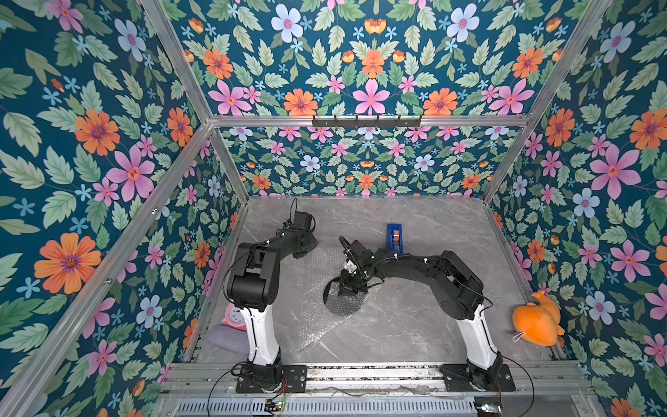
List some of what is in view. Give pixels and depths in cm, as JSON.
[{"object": "blue tape dispenser", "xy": [394, 231], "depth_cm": 101.6}, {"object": "white ventilation grille", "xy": [221, 405], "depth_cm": 71.4}, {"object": "aluminium mounting rail", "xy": [361, 378], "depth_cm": 76.2}]
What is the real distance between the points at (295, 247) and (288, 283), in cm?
28.2
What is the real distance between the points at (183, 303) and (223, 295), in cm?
12.4
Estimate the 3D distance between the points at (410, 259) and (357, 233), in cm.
48.0
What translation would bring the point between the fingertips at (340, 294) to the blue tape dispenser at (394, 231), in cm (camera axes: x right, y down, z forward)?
21.3, -22.5, 9.8
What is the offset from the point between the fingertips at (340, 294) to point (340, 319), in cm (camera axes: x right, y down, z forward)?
0.6, 6.0, -7.8
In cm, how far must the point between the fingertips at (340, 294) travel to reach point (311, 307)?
11.0
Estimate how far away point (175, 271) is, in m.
0.815
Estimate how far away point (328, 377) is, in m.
0.764
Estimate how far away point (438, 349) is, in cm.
80.9
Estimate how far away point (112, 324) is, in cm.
60.2
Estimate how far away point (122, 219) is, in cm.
62.8
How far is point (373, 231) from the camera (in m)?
1.107
